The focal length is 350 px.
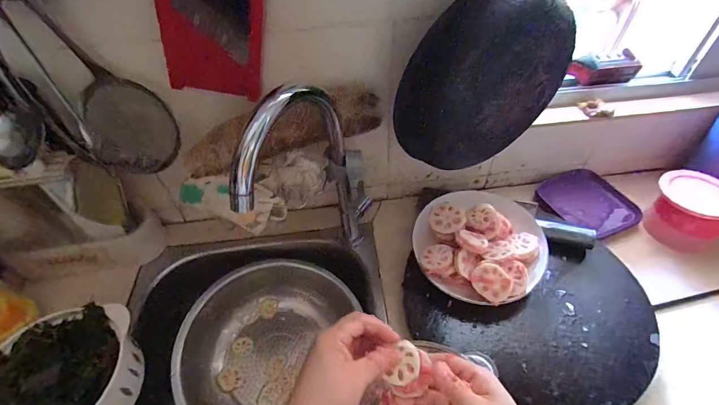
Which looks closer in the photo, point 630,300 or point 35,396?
point 35,396

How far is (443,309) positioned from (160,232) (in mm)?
501

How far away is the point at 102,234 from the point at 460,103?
1.981ft

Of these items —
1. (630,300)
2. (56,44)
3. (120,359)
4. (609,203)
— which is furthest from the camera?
(609,203)

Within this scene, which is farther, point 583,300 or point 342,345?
point 583,300

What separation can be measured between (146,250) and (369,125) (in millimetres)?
449

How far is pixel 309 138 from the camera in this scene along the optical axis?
47.3 centimetres

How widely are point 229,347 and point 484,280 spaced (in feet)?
1.490

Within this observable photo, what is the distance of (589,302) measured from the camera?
49.7 cm

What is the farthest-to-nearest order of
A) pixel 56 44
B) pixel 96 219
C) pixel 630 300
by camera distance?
pixel 96 219 → pixel 630 300 → pixel 56 44

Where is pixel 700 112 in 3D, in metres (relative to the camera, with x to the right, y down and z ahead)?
(0.601, -0.159, 0.604)

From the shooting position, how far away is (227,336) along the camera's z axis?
0.625 m

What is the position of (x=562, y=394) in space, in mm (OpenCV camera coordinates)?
(249, 235, 425)

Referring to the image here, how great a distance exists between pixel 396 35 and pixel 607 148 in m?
0.512

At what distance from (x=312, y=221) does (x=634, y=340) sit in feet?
1.668

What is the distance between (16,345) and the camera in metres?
0.439

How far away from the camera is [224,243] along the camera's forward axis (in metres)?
0.644

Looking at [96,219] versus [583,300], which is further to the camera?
[96,219]

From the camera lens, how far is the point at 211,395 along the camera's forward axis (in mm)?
564

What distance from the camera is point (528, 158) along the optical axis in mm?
691

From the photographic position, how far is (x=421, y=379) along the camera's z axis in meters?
0.351

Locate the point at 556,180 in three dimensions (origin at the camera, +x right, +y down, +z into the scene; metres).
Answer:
(0.401, -0.046, 0.701)

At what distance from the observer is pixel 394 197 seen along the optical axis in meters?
0.699
